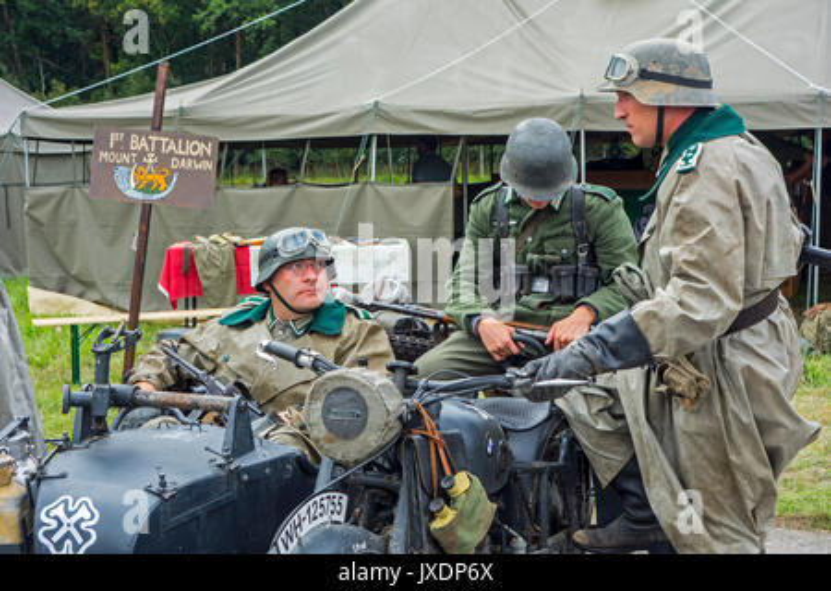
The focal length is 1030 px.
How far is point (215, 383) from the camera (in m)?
3.830
